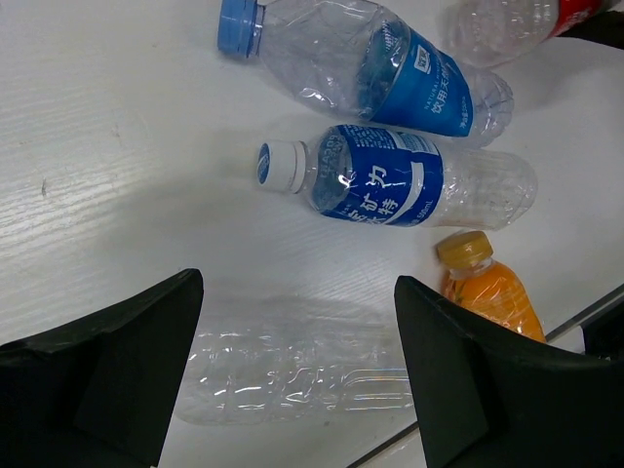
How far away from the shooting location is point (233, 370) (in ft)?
0.87

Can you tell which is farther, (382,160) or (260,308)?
(260,308)

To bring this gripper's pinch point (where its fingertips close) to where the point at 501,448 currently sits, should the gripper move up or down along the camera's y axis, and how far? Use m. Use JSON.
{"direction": "down", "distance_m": 0.022}

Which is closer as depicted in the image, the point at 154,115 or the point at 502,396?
the point at 502,396

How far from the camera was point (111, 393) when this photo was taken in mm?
84

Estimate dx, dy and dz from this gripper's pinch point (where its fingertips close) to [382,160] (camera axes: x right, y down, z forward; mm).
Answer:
(48, -63, 79)

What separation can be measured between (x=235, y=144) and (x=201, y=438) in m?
0.20

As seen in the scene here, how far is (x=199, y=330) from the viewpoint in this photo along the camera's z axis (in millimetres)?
252

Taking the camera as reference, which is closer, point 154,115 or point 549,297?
point 154,115

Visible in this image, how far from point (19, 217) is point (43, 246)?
0.02 meters

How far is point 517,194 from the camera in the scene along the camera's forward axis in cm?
28.9

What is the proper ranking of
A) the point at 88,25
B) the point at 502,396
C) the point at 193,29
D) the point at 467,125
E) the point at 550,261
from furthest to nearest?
the point at 550,261 > the point at 467,125 > the point at 193,29 > the point at 88,25 > the point at 502,396

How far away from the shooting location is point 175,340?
0.397 ft

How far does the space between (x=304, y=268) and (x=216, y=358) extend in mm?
86

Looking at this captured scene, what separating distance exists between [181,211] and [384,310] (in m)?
0.17

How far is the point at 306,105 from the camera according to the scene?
271 millimetres

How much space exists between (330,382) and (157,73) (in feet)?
0.81

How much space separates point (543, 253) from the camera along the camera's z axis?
0.39 m

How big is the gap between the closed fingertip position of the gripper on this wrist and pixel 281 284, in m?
0.13

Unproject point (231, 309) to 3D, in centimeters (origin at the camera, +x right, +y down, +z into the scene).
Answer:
(-5.5, 4.9, 26.0)

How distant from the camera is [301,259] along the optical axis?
0.28m

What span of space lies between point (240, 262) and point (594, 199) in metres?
0.39

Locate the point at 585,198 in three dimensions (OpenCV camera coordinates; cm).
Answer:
(29.4, -4.2, 40.8)

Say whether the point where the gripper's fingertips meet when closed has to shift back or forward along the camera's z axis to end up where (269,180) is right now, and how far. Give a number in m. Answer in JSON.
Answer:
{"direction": "forward", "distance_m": 0.080}

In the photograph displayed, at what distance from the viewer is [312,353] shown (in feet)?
0.94

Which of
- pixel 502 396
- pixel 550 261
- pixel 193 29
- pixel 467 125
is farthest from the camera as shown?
pixel 550 261

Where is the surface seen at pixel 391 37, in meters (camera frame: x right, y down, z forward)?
(0.050, -0.126, 0.239)
